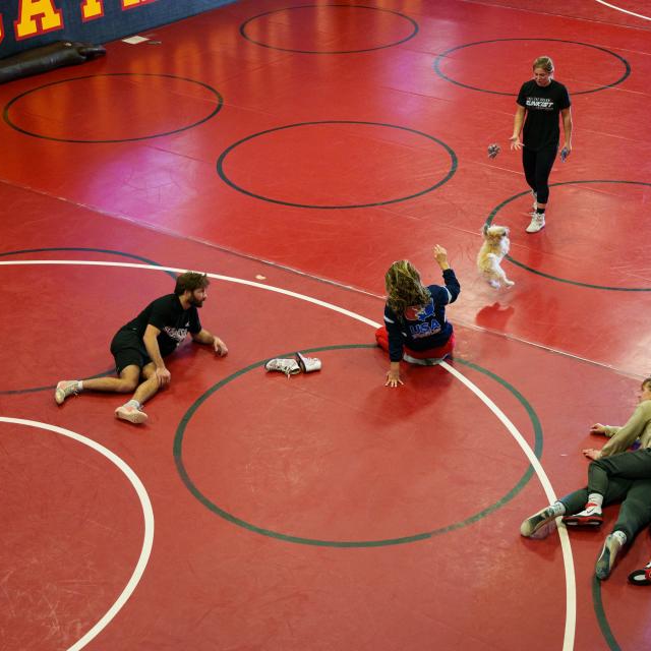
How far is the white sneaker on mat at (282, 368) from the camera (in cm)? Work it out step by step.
Endpoints: (264, 367), (300, 367)
Real size ≈ 28.1 cm
Size in pixels = 300 − 264 = 36 px
Focal length ≈ 930 px
Distance from the camera = focal length × real size ÷ size in pixels = 930 × 28.1 ÷ 36 = 725.9 cm
